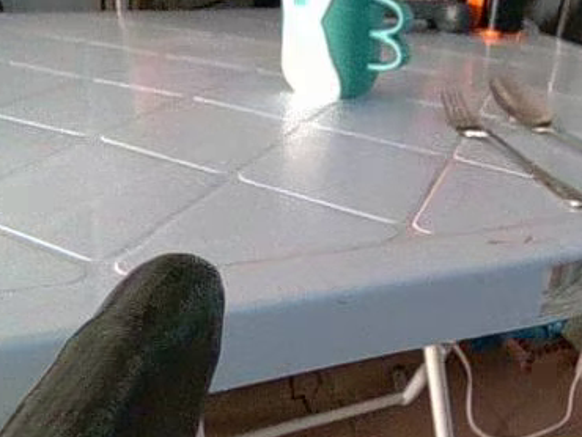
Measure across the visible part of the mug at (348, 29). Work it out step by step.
True size ~ 9.1 cm
Edge pixels: (283, 29), (400, 29)
Size in the image = 400 - 283 = 117 px
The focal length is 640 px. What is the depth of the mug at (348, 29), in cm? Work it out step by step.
Distance from the camera = focal length * true size / size in the image = 640 * 9.1 / 117 = 49.8 cm
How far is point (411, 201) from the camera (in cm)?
35.9
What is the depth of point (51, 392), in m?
0.066
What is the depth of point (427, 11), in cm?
82.8
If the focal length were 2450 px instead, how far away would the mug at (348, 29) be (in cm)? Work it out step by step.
Distance from the camera = focal length * true size / size in the image = 2450 * 9.1 / 117 = 190.6 cm
